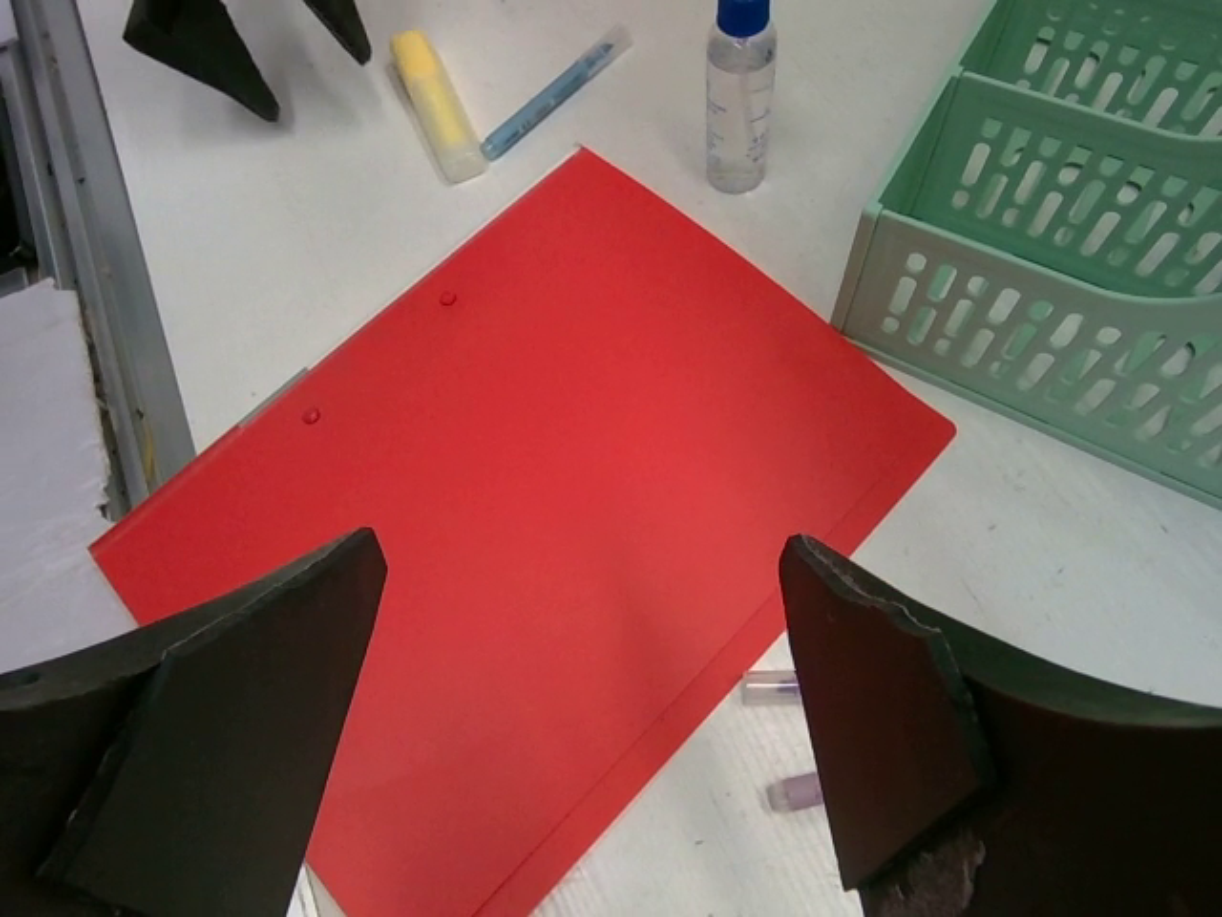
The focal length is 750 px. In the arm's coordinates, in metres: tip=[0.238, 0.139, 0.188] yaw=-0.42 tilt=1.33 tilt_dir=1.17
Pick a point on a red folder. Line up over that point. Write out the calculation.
Red folder: at (575, 480)
Where the gripper would land: (631, 688)
Error right in the picture ~ -0.025 m
Error up in the picture ~ 0.090 m
Picture right, in the arm's axes = (cos(yaw), sin(yaw)) = (cos(-0.42), sin(-0.42)) = (0.913, -0.408)
Picture up, in the arm's axes = (-sin(yaw), cos(yaw)) = (0.408, 0.913)
Move = error right * picture right + error up * picture up = -0.025 * (0.913, -0.408) + 0.090 * (0.408, 0.913) = (0.014, 0.092) m
Target = tip + move = (0.238, 0.139) + (0.014, 0.092) = (0.252, 0.231) m
Length of the move = sqrt(0.014**2 + 0.092**2) = 0.093 m
Already lined up (within 0.02 m)? 0.093 >= 0.02, so no
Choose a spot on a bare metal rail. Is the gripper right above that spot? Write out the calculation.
Bare metal rail: at (86, 287)
Where the gripper would land: (631, 688)
Error right in the picture ~ -0.320 m
Error up in the picture ~ 0.231 m
Picture right, in the arm's axes = (cos(yaw), sin(yaw)) = (cos(-0.42), sin(-0.42)) = (0.913, -0.408)
Picture up, in the arm's axes = (-sin(yaw), cos(yaw)) = (0.408, 0.913)
Move = error right * picture right + error up * picture up = -0.320 * (0.913, -0.408) + 0.231 * (0.408, 0.913) = (-0.198, 0.341) m
Target = tip + move = (0.238, 0.139) + (-0.198, 0.341) = (0.040, 0.480) m
Length of the move = sqrt((-0.198)**2 + 0.341**2) = 0.394 m
Lined up (within 0.02 m)? 0.394 >= 0.02, so no
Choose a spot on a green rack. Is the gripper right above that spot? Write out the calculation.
Green rack: at (1070, 251)
Where the gripper would land: (631, 688)
Error right in the picture ~ 0.203 m
Error up in the picture ~ 0.189 m
Picture right, in the arm's axes = (cos(yaw), sin(yaw)) = (cos(-0.42), sin(-0.42)) = (0.913, -0.408)
Picture up, in the arm's axes = (-sin(yaw), cos(yaw)) = (0.408, 0.913)
Move = error right * picture right + error up * picture up = 0.203 * (0.913, -0.408) + 0.189 * (0.408, 0.913) = (0.262, 0.090) m
Target = tip + move = (0.238, 0.139) + (0.262, 0.090) = (0.500, 0.229) m
Length of the move = sqrt(0.262**2 + 0.090**2) = 0.277 m
Lined up (within 0.02 m)? 0.277 >= 0.02, so no
